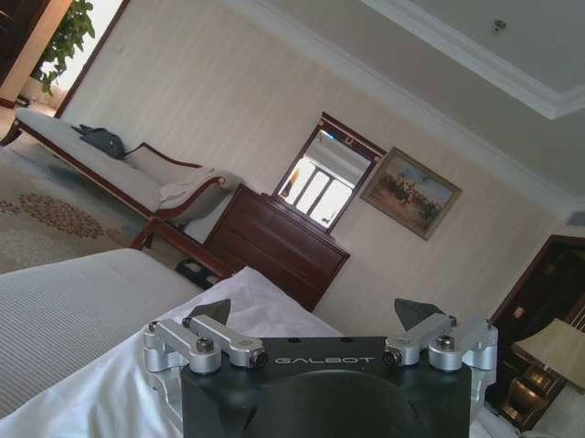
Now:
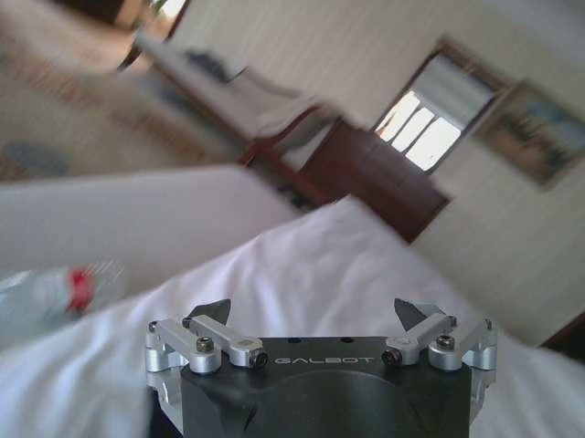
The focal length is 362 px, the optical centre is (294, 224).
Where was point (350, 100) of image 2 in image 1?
[249, 169]
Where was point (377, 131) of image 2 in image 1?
[280, 195]
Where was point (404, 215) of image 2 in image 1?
[309, 274]
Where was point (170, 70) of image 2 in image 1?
[59, 147]
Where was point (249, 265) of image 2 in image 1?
[128, 366]
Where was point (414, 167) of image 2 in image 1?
[316, 227]
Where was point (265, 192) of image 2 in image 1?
[162, 272]
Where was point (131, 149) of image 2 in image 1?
[9, 234]
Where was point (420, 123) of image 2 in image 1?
[319, 185]
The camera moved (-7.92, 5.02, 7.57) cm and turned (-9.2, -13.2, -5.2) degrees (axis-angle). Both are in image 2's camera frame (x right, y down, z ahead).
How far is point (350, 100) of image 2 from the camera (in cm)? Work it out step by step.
In image 1: (249, 169)
Lens distortion: small
With the camera's turn undone = (249, 169) rotated by (9.2, 13.2, 5.2) degrees = (341, 107)
Disparity in x = 341 − 350 = -9 px, too small to triangulate
Depth by eye ≈ 344.1 cm
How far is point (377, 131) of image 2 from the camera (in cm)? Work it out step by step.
In image 1: (280, 195)
Lens distortion: small
With the camera's turn undone = (280, 195) rotated by (9.2, 13.2, 5.2) degrees = (371, 137)
Disparity in x = 371 − 377 = -6 px, too small to triangulate
Depth by eye ≈ 340.2 cm
